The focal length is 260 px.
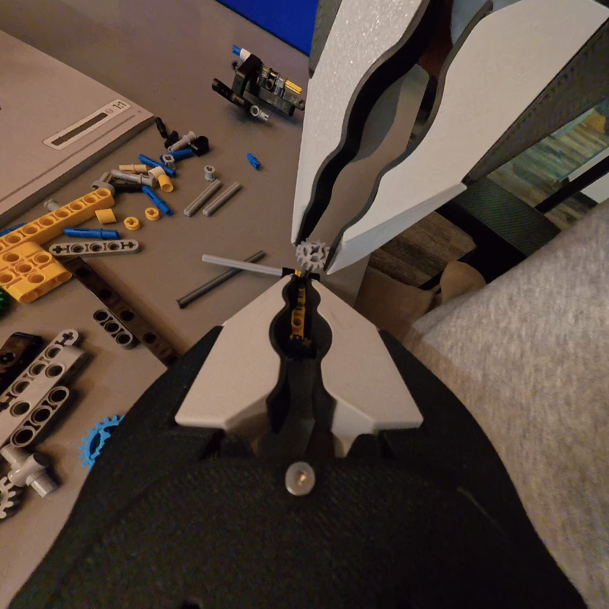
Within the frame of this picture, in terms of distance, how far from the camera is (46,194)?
14.6 cm

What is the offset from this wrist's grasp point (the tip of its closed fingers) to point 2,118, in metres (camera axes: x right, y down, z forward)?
(-0.182, -0.098, 0.001)

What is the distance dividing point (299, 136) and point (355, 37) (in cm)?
17.9

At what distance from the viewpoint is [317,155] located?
0.328 feet

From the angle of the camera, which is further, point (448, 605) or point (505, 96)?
point (505, 96)

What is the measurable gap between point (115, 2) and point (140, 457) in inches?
15.68

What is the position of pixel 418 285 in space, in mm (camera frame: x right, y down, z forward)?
(541, -88, 1212)

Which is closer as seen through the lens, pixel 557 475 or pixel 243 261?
pixel 557 475

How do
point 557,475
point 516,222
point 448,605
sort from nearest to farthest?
point 448,605 < point 557,475 < point 516,222

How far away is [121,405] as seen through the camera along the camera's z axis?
117 millimetres

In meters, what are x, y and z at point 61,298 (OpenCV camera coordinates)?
(-0.122, -0.003, 0.128)

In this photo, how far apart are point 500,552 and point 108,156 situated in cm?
24.9

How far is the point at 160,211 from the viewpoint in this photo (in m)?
0.165

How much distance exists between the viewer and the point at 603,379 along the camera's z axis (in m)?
0.099

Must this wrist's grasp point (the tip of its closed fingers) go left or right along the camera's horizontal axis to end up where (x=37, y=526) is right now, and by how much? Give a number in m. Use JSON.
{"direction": "left", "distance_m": 0.099}

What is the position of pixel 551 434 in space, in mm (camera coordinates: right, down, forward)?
(95, 50, 98)

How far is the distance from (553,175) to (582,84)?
3313 millimetres

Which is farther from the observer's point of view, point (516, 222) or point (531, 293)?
point (516, 222)

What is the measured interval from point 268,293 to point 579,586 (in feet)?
0.454

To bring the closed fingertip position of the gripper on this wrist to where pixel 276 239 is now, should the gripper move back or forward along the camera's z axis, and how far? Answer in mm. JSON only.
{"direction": "forward", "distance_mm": 31}

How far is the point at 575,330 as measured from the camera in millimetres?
114

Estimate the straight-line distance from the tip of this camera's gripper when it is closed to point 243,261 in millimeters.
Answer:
40

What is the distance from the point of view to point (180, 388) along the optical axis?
72 mm

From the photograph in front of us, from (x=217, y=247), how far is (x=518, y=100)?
0.497 ft

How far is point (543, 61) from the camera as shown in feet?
0.211

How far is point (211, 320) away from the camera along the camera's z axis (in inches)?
5.75

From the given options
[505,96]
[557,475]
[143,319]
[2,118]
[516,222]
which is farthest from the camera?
[516,222]
